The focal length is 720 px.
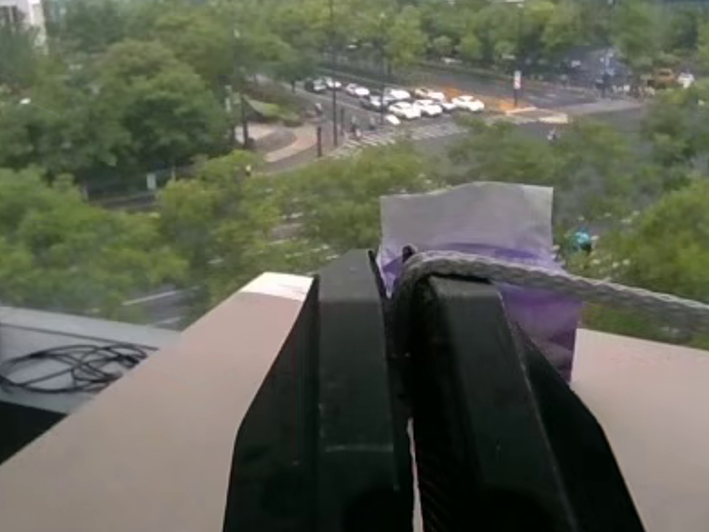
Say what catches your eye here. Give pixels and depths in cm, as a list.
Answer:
- drawstring [684,316]: 8.7 cm

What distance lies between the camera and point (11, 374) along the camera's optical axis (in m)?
0.86

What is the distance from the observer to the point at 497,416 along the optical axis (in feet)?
0.21

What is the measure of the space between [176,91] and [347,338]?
90.8 cm

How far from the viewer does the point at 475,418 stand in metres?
0.07

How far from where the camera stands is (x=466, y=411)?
2.59 inches

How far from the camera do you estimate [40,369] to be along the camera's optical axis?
870mm

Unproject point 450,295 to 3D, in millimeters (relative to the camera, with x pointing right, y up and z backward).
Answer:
(11, -3, -80)

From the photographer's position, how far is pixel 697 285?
760mm

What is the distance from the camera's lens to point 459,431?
6.5 centimetres

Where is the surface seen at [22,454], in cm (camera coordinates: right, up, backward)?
(-17.2, -9.8, -36.7)

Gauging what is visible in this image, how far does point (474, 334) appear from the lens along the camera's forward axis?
0.243 ft
